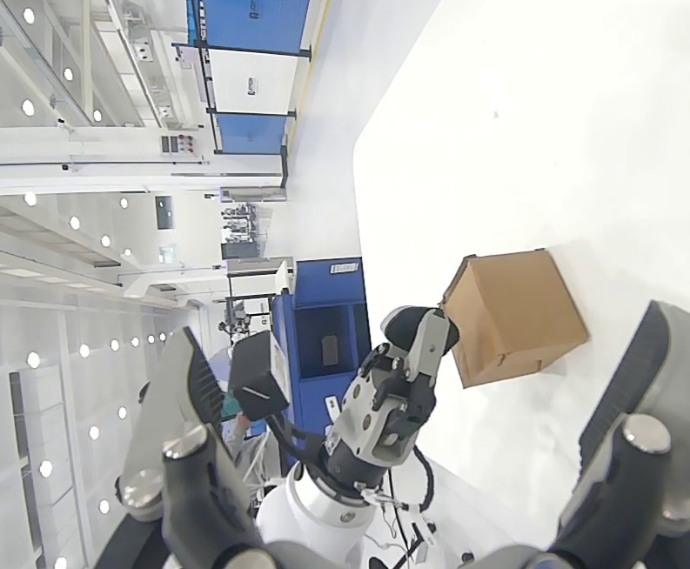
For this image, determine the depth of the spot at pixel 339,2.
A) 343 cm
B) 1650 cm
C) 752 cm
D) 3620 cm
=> A) 343 cm
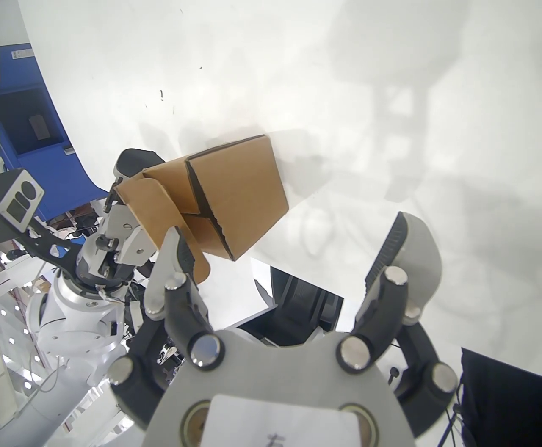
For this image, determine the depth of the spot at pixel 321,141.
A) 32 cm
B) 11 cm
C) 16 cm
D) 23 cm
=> C) 16 cm
